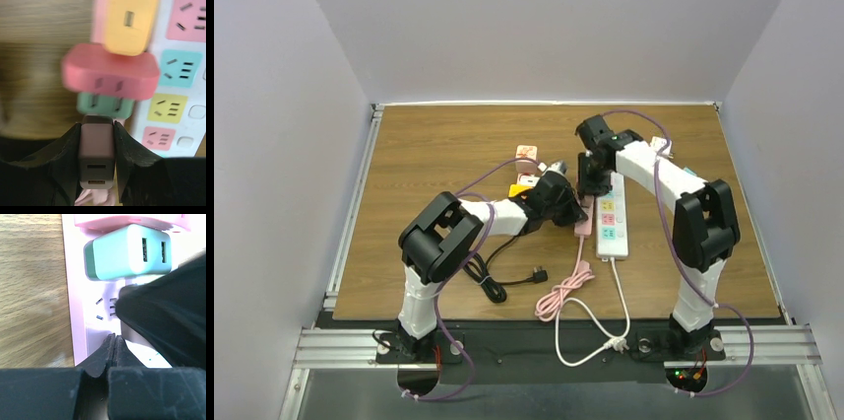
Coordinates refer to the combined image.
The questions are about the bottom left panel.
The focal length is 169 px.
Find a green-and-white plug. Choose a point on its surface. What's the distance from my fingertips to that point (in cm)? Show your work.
Where the fingertips would meet: pixel (115, 337), depth ≈ 14.9 cm
Green-and-white plug: pixel (129, 252), depth ≈ 9.1 cm
Forward = object depth − fingertip depth = 9.1 − 14.9 = -5.8 cm
Right of the fingertips ≈ 1.0 cm
Down from the fingertips ≈ -5.3 cm
Straight-line distance = √(forward² + right² + down²) = √((-5.8)² + 1.0² + (-5.3)²) = 7.9 cm
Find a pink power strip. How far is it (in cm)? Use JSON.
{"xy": [75, 300], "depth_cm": 13.4}
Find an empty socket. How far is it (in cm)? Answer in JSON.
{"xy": [105, 306], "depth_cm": 14.2}
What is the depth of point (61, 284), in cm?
13.7
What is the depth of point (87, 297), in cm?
13.5
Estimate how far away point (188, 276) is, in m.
0.063
